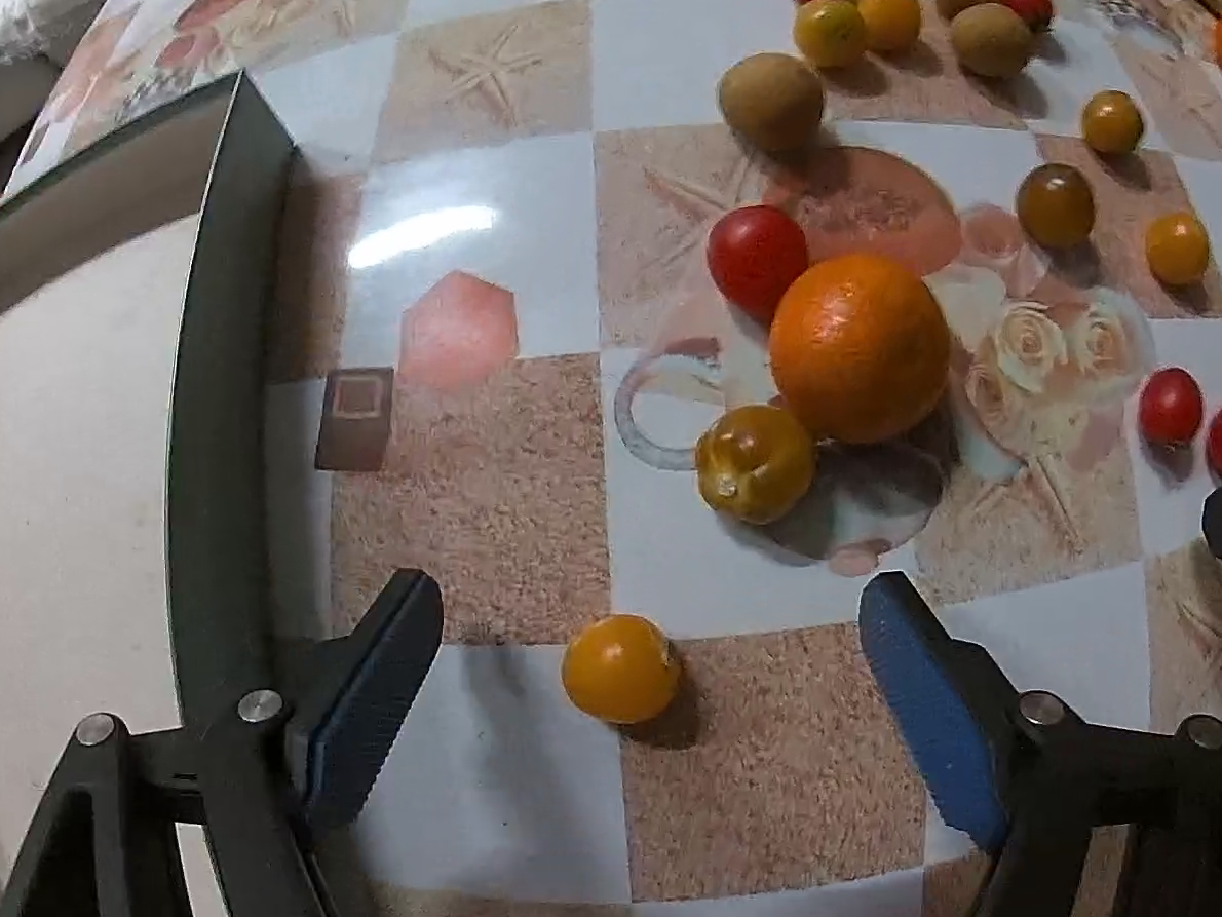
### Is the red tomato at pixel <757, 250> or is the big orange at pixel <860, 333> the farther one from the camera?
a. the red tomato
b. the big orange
a.

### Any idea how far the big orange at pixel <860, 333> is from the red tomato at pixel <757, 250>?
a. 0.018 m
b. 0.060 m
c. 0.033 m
c.

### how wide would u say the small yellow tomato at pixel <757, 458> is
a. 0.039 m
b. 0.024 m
b.

